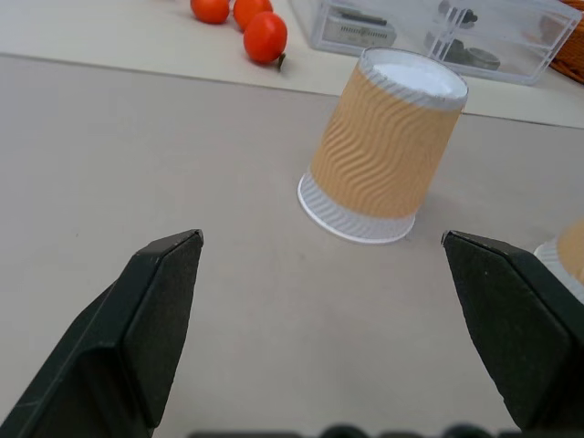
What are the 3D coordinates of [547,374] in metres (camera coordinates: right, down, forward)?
(0.045, 0.027, 0.063)

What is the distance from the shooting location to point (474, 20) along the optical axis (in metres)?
0.41

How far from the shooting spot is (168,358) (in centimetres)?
7.4

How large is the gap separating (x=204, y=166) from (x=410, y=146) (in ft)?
0.39

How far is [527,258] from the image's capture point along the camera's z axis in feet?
0.25

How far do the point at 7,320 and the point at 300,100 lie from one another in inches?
9.98

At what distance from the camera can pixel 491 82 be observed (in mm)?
455

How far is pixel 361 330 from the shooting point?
15.8 cm

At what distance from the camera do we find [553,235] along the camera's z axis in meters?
0.24

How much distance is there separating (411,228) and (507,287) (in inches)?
5.74

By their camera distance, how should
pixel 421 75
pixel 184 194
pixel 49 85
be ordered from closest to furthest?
pixel 421 75, pixel 184 194, pixel 49 85

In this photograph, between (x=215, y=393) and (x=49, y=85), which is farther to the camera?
(x=49, y=85)

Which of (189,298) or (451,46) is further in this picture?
(451,46)

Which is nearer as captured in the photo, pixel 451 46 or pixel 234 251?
pixel 234 251

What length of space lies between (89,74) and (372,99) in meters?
0.22

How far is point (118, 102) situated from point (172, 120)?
4.2cm

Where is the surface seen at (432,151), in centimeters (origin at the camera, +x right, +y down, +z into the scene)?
(6.8, -3.4, 17.5)

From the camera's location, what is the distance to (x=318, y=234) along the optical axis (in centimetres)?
19.8

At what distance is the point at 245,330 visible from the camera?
14.6cm

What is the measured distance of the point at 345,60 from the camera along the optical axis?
0.40 m

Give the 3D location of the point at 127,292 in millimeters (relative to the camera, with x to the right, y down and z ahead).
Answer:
(-31, 13, 66)

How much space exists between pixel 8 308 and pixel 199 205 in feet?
0.30

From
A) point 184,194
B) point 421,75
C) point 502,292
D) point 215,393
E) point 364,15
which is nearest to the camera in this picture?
point 502,292
